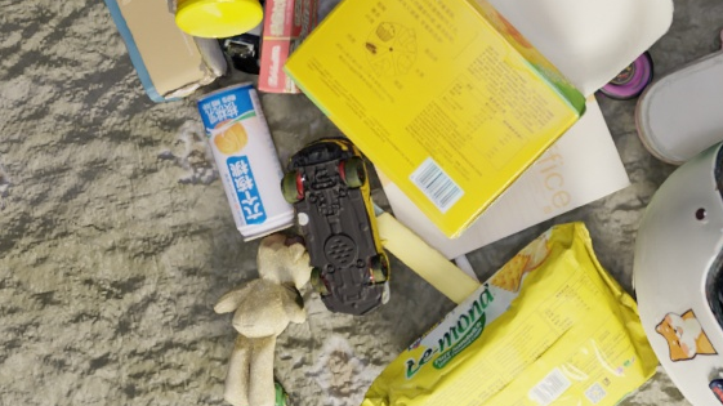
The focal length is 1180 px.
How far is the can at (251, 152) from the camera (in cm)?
105.3
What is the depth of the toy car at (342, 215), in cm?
101.6
